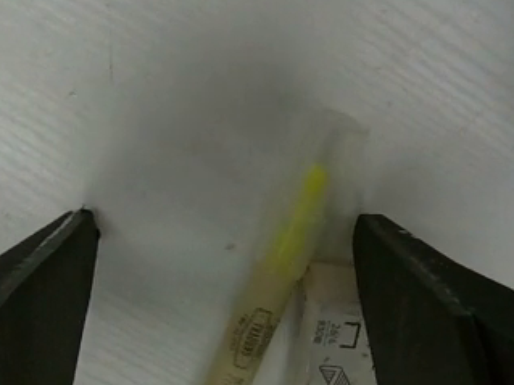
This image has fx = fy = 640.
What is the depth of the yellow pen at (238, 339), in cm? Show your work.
Actual size ≈ 1.1 cm
Opposite edges: (224, 333), (264, 351)
Size in pixels = sqrt((264 - 224)^2 + (351 - 333)^2) = 44 px
Depth = focal length * actual size / size in pixels = 640 * 1.1 / 44 = 16.0 cm
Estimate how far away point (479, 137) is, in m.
0.14
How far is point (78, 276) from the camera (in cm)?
13.4
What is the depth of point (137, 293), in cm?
15.6
